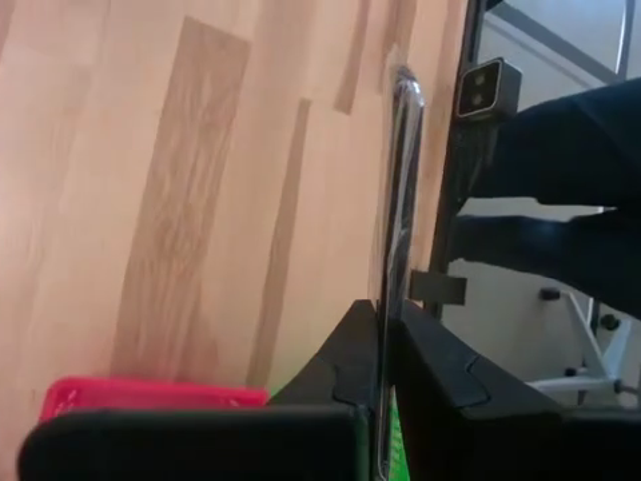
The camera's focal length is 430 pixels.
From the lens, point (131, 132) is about 11 inches away.
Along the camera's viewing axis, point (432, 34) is 15 inches out.
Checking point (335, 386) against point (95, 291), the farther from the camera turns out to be point (95, 291).
